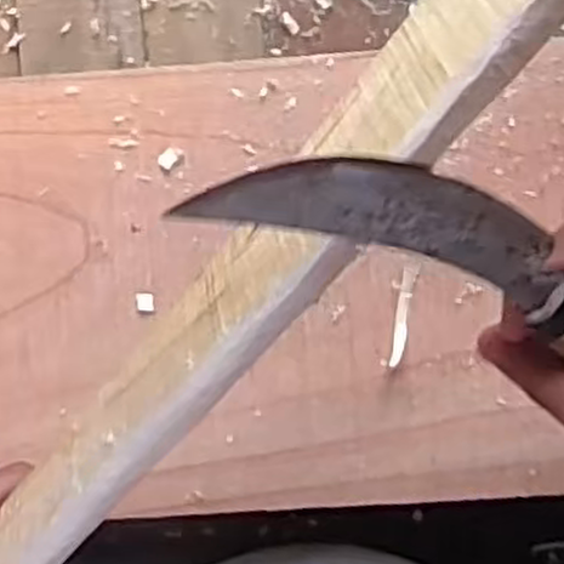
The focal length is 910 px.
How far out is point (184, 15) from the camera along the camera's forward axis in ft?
2.014

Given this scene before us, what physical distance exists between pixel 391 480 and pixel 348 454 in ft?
0.073

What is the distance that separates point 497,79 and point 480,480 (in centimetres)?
25.0

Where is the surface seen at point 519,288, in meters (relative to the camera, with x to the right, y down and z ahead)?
(0.066, 0.001, 0.260)

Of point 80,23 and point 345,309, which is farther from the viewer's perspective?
point 80,23

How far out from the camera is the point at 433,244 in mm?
242

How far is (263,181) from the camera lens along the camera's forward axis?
216mm

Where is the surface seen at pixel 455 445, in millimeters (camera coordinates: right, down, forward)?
(77, 72, 421)

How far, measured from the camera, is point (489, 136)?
409mm

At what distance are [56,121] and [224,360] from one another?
194mm

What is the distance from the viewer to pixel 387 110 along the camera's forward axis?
0.233 m

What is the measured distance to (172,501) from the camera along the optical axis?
42.1cm

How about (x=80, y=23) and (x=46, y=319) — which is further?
(x=80, y=23)

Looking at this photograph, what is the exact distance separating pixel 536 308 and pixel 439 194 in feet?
0.178

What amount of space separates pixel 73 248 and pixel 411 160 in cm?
22.9

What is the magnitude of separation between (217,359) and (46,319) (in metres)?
0.177

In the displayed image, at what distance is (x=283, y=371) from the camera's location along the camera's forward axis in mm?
421

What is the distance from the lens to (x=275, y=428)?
1.385ft

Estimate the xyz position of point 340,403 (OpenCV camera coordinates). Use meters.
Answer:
(0.026, 0.054, 0.420)

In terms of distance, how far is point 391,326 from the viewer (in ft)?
1.365
